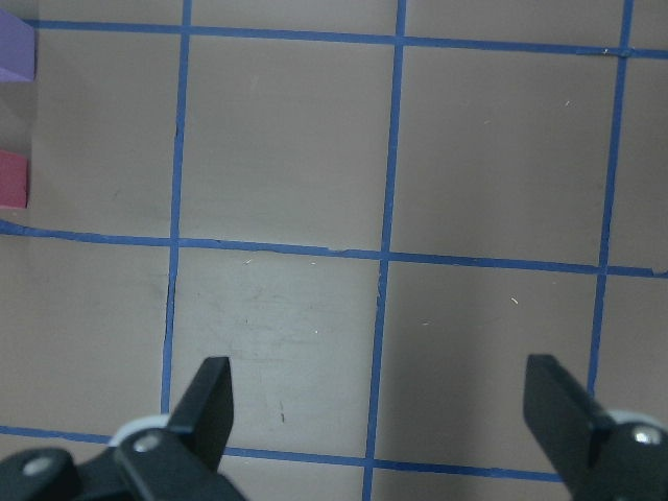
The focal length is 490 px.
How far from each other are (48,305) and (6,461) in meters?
0.545

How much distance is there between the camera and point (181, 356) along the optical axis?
55.8 centimetres

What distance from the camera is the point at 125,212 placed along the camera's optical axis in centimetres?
55.5

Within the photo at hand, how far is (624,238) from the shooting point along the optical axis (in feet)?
1.752

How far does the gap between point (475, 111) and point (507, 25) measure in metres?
0.099

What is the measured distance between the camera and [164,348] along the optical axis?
0.559 m

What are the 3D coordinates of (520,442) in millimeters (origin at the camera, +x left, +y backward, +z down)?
(-199, -546, 217)

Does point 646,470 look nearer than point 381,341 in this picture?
Yes

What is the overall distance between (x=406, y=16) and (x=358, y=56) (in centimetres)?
6.8

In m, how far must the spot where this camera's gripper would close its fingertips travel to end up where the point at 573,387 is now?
0.060

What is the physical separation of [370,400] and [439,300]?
13.8 cm

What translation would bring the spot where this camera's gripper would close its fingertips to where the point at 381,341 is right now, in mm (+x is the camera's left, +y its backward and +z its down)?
(-32, -389, 66)

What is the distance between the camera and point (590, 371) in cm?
54.0

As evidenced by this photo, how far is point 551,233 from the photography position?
1.762ft

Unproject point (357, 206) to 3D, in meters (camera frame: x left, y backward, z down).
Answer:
(-0.017, -0.545, -0.048)

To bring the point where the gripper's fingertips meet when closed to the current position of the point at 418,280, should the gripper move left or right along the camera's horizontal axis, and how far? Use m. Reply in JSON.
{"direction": "right", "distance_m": 0.073}

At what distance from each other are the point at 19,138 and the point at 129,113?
133 millimetres

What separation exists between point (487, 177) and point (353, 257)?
172 mm

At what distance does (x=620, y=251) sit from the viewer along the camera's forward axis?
21.05 inches

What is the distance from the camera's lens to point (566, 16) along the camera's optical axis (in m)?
0.529

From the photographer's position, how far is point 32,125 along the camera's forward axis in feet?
1.825

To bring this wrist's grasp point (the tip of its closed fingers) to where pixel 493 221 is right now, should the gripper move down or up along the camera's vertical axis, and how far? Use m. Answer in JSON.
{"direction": "up", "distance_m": 0.068}

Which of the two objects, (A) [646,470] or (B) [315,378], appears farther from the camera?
(B) [315,378]

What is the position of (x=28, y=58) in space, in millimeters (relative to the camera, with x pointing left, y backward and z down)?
(352, -545, -213)
